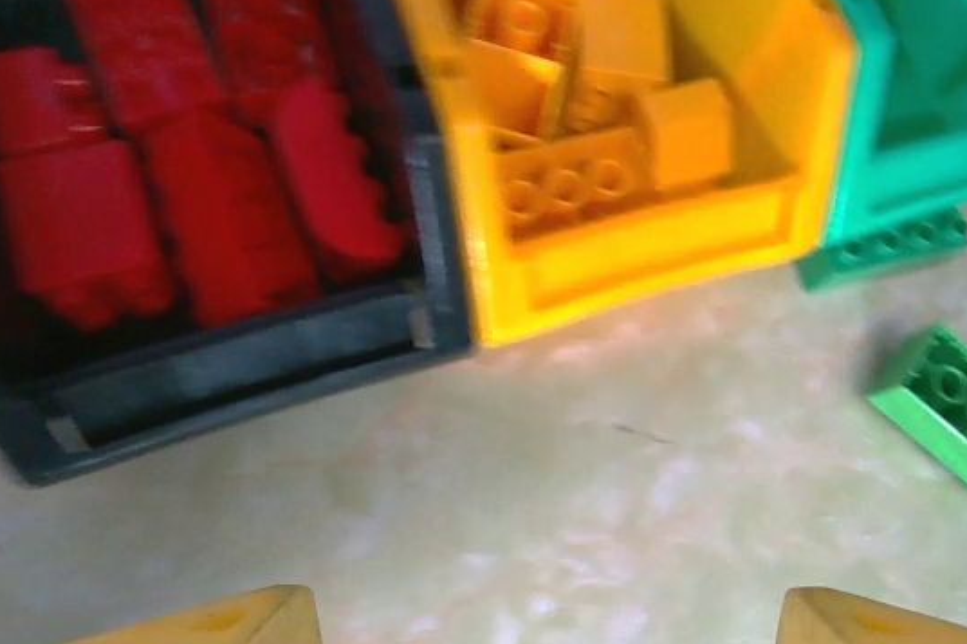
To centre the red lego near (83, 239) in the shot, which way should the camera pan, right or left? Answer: left
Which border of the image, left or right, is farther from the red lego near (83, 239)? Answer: right
